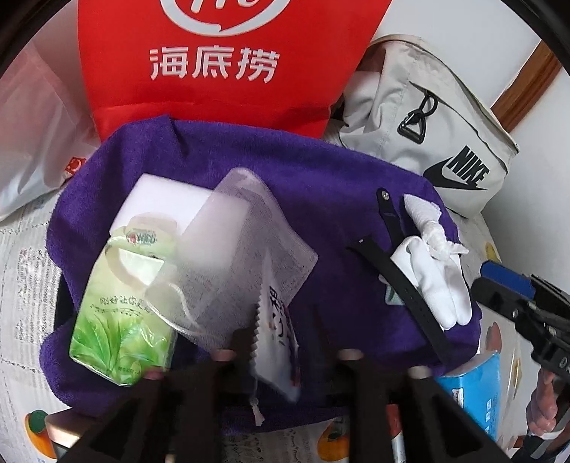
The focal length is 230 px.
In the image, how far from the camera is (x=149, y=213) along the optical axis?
12.0 centimetres

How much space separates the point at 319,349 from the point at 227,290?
0.061 metres

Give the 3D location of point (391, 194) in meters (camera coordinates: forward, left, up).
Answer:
(0.240, -0.119, 0.044)

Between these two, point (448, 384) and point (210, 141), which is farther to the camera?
point (210, 141)

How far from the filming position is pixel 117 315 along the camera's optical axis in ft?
0.292

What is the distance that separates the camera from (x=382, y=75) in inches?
7.55

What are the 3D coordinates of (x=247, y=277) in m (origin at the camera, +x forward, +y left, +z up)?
(0.132, 0.022, -0.027)

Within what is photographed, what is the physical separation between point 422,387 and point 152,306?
11.9 centimetres

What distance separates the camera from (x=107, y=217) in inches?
4.74

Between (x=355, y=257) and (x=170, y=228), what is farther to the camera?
(x=355, y=257)

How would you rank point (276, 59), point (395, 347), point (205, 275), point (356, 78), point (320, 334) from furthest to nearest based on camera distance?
point (356, 78) > point (395, 347) > point (276, 59) > point (205, 275) > point (320, 334)

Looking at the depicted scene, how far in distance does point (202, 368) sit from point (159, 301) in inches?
1.87

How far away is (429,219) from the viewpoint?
18.8 cm

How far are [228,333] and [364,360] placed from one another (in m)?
0.073

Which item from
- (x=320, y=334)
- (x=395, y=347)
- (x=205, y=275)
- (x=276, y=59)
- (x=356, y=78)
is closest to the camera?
(x=320, y=334)

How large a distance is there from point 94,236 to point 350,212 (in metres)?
0.209

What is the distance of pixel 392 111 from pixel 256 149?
0.502ft

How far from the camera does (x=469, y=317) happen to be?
15.1 centimetres

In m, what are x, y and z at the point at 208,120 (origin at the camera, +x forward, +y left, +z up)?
(0.175, 0.065, 0.097)

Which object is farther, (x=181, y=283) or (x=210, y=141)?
(x=210, y=141)

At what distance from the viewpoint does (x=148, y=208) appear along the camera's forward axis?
121 millimetres

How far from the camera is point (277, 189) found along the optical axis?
0.649 feet

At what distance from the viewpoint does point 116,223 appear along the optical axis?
111 mm
